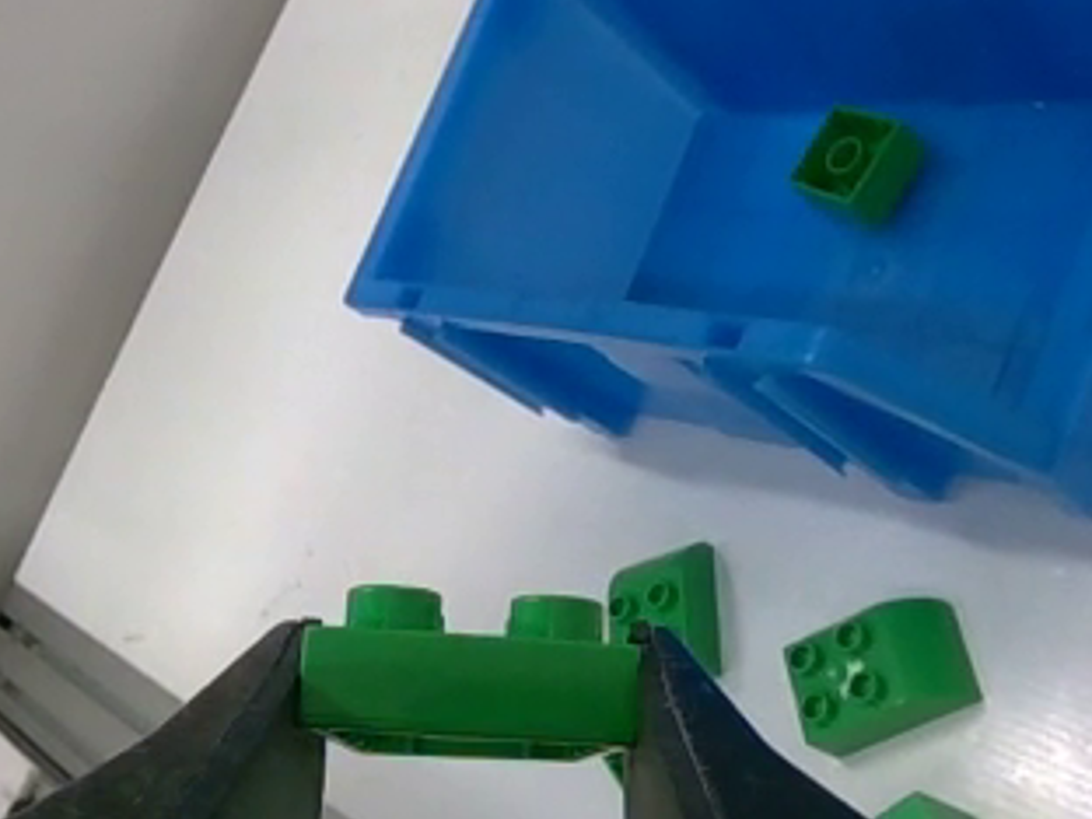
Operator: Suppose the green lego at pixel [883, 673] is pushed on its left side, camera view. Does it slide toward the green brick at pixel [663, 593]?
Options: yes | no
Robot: no
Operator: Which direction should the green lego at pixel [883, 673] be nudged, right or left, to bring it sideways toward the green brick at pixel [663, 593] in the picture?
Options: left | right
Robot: left
